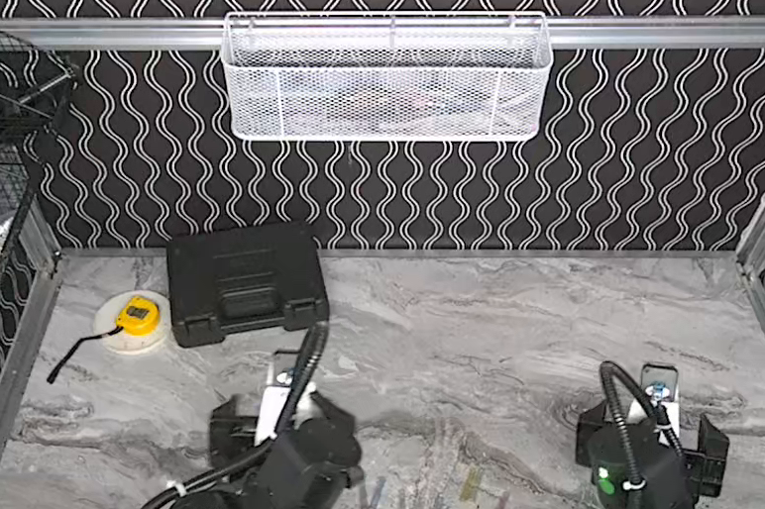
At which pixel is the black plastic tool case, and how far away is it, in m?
(220, 281), 1.118 m
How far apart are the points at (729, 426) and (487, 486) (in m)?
0.359
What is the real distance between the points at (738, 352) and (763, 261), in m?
0.232
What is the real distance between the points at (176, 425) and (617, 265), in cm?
74.5
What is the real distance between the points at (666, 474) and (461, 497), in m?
0.400
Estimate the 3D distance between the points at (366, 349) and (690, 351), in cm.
48.7
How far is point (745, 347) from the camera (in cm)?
111.5
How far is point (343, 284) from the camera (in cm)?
118.9
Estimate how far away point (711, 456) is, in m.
0.714
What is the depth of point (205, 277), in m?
1.127
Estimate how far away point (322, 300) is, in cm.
110.4
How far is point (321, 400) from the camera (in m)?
0.644
